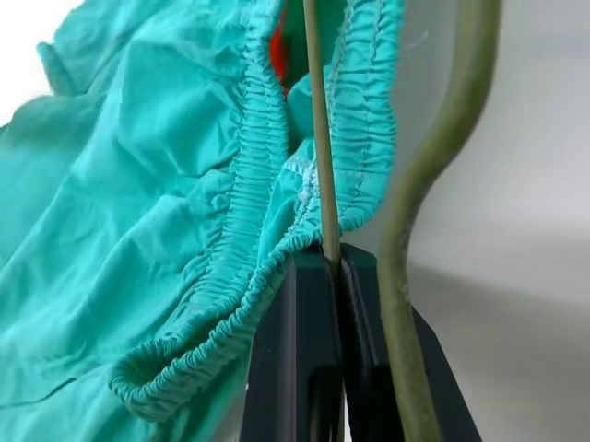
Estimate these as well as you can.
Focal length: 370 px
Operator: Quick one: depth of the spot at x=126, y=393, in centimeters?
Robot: 9.8
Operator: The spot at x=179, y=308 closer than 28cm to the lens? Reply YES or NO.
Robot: YES
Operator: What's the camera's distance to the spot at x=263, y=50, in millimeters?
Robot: 133
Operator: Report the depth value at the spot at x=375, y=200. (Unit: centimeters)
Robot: 9.4
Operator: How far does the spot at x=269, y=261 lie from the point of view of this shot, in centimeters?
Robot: 9.1
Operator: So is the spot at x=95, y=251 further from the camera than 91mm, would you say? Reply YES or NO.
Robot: YES
